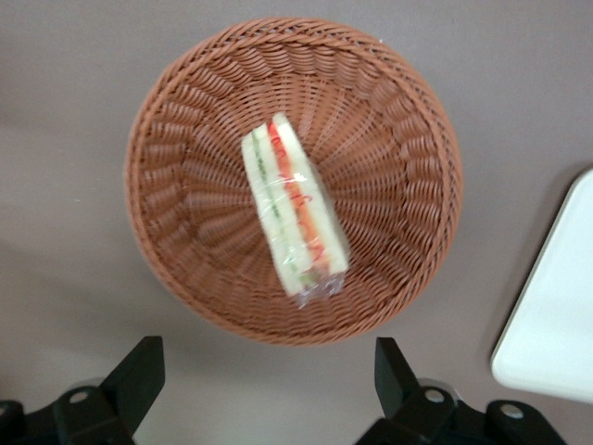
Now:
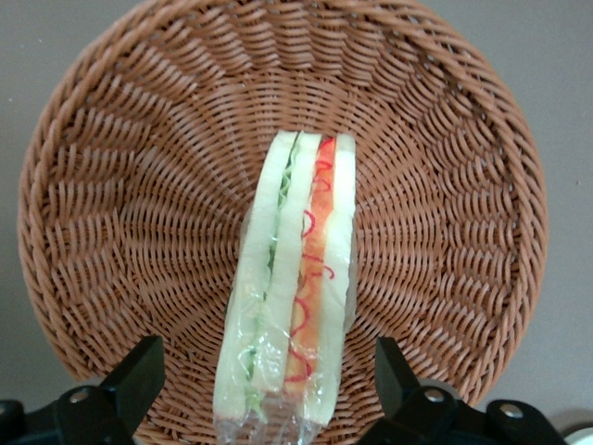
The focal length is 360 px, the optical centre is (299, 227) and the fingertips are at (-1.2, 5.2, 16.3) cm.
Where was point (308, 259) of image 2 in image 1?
[294, 198]
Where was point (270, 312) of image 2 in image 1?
[289, 236]
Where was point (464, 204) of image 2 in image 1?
[402, 129]
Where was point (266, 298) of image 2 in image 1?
[283, 231]
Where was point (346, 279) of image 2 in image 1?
[321, 197]
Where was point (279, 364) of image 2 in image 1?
[305, 256]
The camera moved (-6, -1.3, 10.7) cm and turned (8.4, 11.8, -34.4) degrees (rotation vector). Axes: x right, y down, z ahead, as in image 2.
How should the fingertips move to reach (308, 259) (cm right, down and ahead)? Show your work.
Same point in image 1: (294, 198)
Lens distortion: small
Corrected for the turn = (294, 198) rotated by (-8.4, -11.8, 34.4) degrees = (225, 228)
Parallax in x = 225 - 308 = -83 px
Pixels from centre = 225 - 299 = -74 px
Depth = (focal length · move right - pixels from centre · move ahead) / parallax = (360 · (-6) - (-74) · 10.7) / (-83) = (-2160 - (-791.8)) / (-83) = -1368.2 / (-83) = 16.5 cm
Right of the camera = (x - centre x) · depth / focal length = (308 - 299) · 16.5 / 360 = 0.4 cm
Down from the camera = (y - centre y) · depth / focal length = (259 - 227) · 16.5 / 360 = 1.5 cm
From the fingertips = (right, down, depth) - fingertips = (0.4, 1.5, 16.5) - (-1.2, 5.2, 16.3) = (1.6, -3.7, 0.2) cm
If I closed now, would that point be between the fingertips? no
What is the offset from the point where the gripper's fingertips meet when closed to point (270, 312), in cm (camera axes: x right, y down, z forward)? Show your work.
Same point in image 1: (289, 236)
Lens distortion: small
Corrected for the turn = (289, 236) rotated by (-8.4, -11.8, 34.4) degrees = (198, 257)
Parallax in x = 198 - 270 = -72 px
Pixels from centre = 198 - 299 = -101 px
Depth = (focal length · move right - pixels from centre · move ahead) / parallax = (360 · (-6) - (-101) · 10.7) / (-72) = (-2160 - (-1080.7)) / (-72) = -1079.3 / (-72) = 15.0 cm
Right of the camera = (x - centre x) · depth / focal length = (270 - 299) · 15.0 / 360 = -1.2 cm
Down from the camera = (y - centre y) · depth / focal length = (312 - 227) · 15.0 / 360 = 3.5 cm
From the fingertips = (right, down, depth) - fingertips = (-1.2, 3.5, 15.0) - (-1.2, 5.2, 16.3) = (0.0, -1.7, -1.3) cm
If I closed now, would that point be between the fingertips? no
